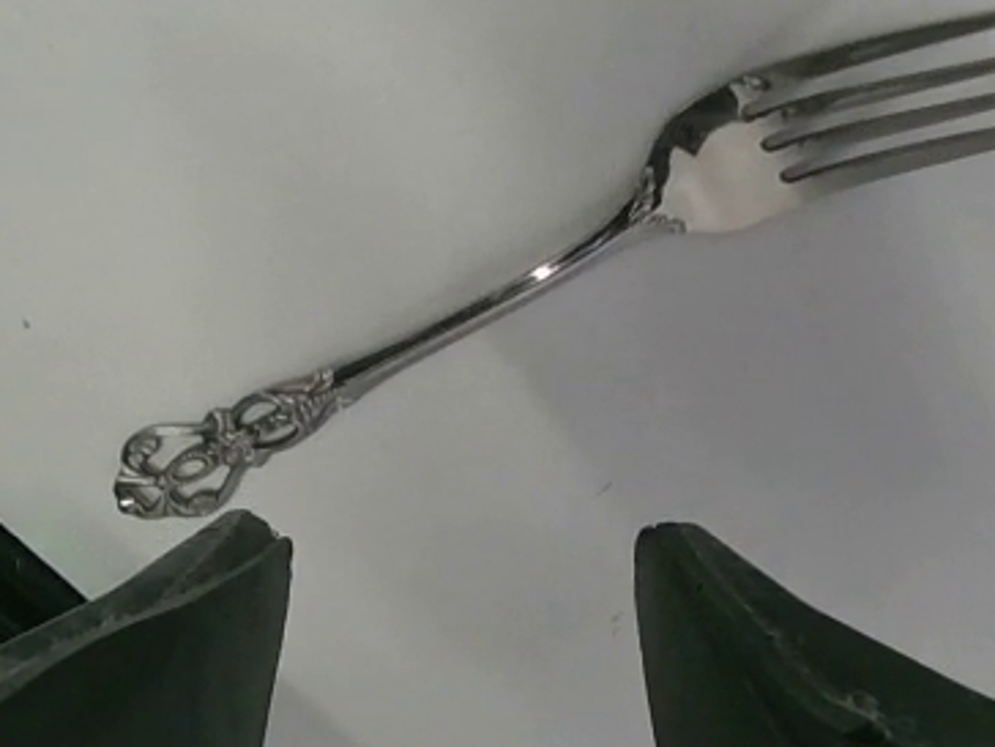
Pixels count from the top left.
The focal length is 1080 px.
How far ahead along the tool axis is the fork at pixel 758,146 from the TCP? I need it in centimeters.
7.1 centimeters.
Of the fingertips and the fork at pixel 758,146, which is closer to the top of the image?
The fork at pixel 758,146.
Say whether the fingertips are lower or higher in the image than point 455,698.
Higher.
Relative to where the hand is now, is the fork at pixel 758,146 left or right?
Right.
